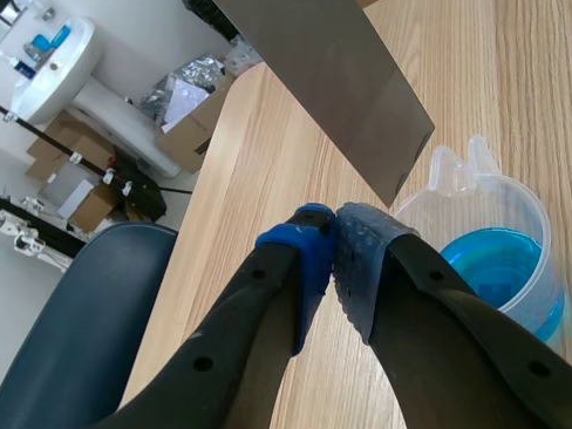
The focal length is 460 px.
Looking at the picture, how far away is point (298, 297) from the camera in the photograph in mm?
101

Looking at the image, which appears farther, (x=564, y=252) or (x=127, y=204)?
(x=127, y=204)

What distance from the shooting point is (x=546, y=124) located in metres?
0.34

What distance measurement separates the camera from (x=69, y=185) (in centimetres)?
221.1

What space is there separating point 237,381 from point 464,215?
0.25 meters

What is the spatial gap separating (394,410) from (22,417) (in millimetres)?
433

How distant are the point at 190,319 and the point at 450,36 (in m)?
0.40

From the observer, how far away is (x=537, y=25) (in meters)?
0.40

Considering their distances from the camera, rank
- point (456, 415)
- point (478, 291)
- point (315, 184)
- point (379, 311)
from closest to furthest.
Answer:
1. point (456, 415)
2. point (379, 311)
3. point (478, 291)
4. point (315, 184)

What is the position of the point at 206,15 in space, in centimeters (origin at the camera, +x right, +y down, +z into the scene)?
(-37.2, -93.5, 219.3)

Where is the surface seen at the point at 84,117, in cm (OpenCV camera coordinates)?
(-97.7, -47.0, 225.3)

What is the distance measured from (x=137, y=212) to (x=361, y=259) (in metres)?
2.09

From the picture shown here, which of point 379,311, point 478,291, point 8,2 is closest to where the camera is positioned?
point 379,311

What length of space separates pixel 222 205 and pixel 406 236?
18.68 inches

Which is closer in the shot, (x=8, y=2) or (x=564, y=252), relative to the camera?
(x=564, y=252)

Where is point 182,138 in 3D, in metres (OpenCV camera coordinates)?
(-0.477, -0.347, 2.135)

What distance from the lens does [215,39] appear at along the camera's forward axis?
246.4 centimetres

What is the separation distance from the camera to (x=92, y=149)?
2214 millimetres

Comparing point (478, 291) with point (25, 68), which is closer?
point (478, 291)

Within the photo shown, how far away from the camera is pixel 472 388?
0.232 feet

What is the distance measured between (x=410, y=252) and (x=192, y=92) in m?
2.13

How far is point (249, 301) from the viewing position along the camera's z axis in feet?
0.27

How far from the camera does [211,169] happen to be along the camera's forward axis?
63.3cm
